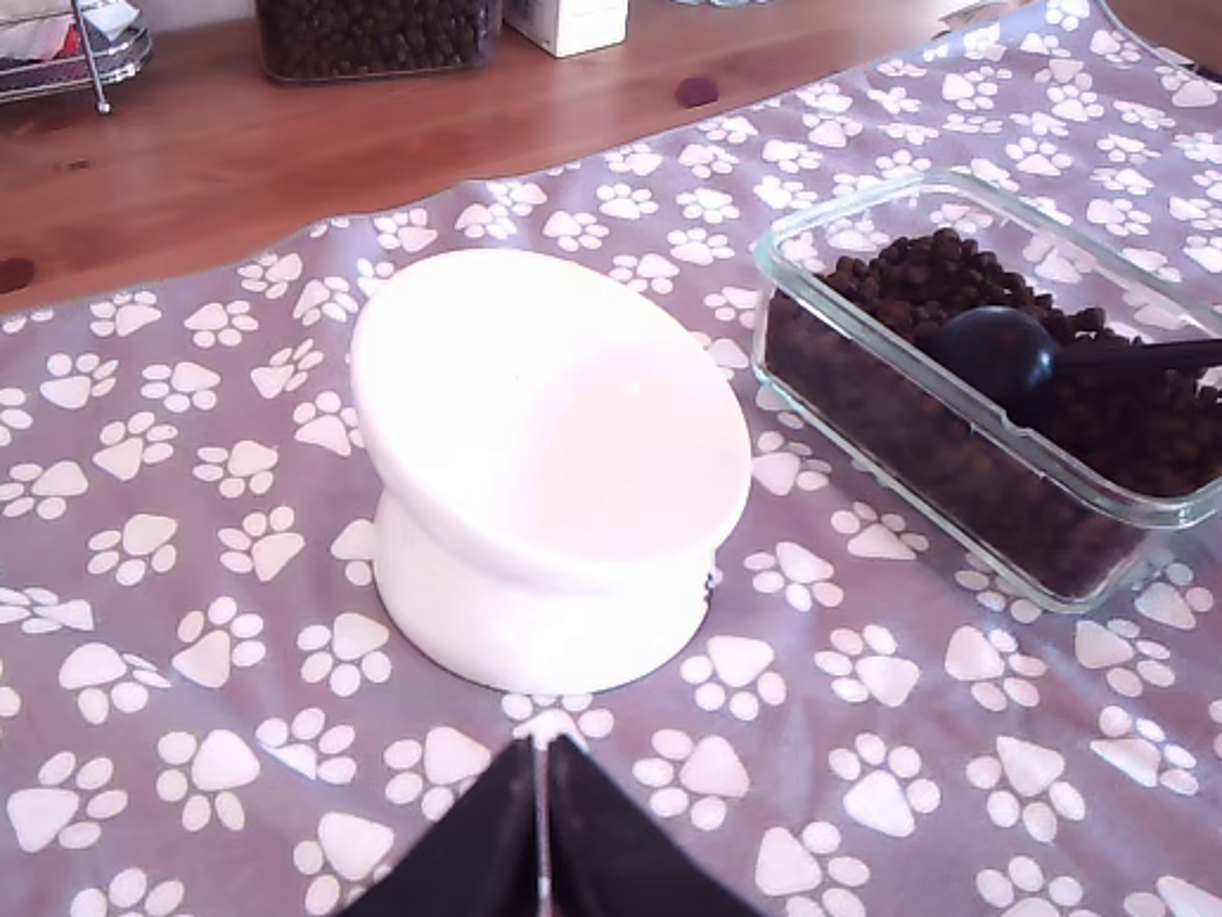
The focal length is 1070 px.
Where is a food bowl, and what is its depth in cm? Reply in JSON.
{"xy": [536, 463], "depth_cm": 35.5}
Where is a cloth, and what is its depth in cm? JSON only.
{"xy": [219, 377], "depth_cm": 44.1}
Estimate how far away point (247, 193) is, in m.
0.55
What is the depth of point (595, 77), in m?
0.65
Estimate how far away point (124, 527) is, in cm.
38.2
